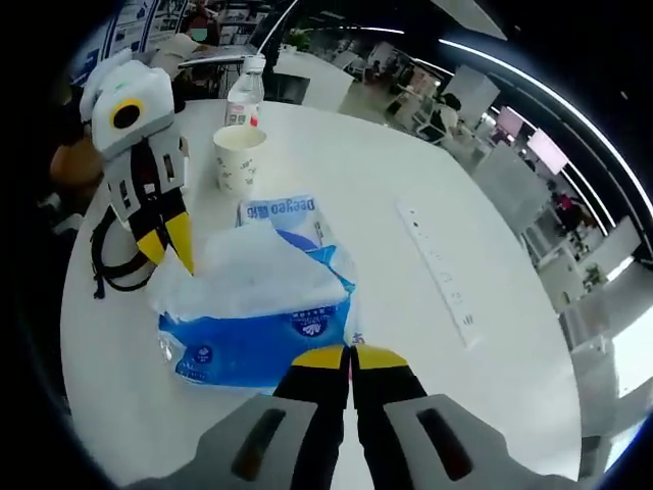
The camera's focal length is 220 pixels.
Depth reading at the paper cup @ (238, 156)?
21.5 cm
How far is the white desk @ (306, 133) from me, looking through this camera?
45.7 cm
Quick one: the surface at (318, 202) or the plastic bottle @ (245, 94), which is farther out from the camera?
the surface at (318, 202)
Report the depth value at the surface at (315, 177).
36.4 cm
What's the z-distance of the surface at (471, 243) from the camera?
45.5 cm
